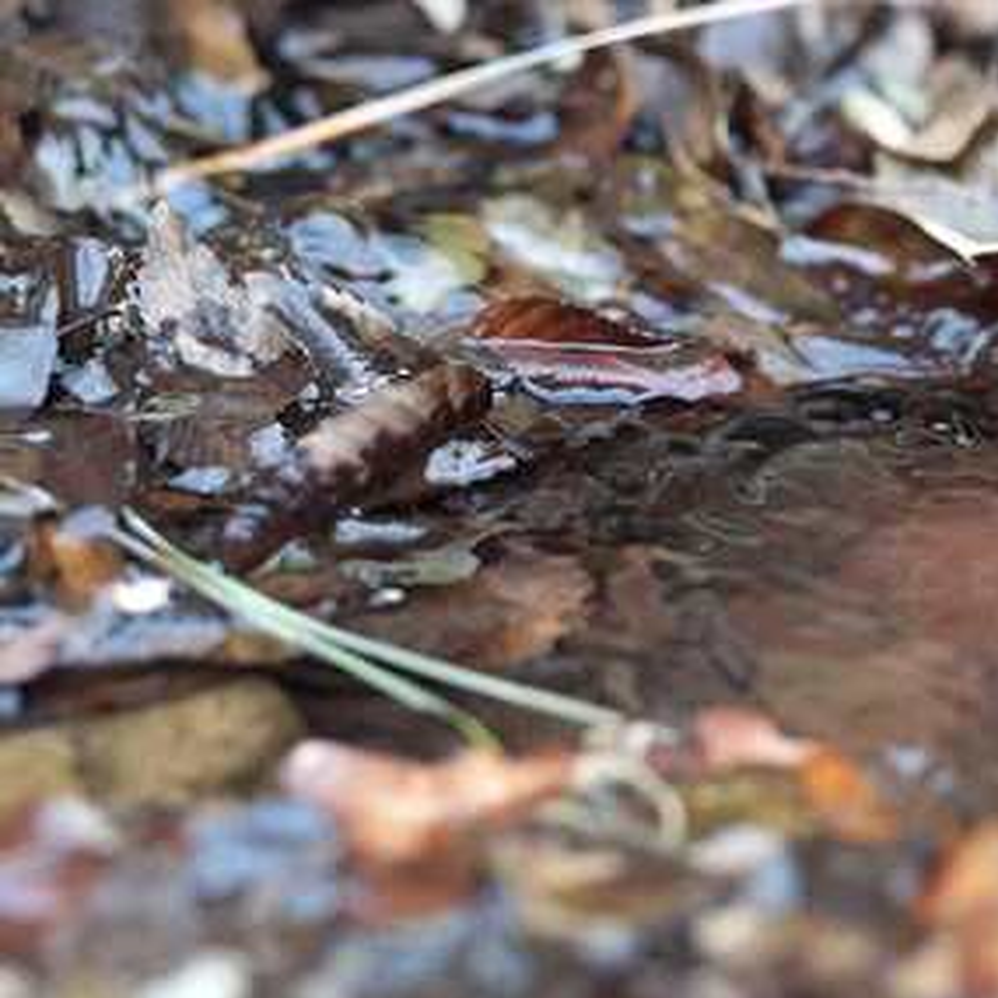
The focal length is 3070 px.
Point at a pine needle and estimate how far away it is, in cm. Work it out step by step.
Location: (355, 646)
Opposite edges: (120, 544), (621, 726)
Size in the image = sqrt((621 - 120)^2 + (726 - 544)^2) = 533 px
True size ≈ 8.6 cm
Depth = focal length * true size / size in the image = 3070 * 8.6 / 533 = 49.5 cm
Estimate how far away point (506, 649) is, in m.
0.500
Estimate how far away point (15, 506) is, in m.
0.513
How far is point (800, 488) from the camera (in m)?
0.558
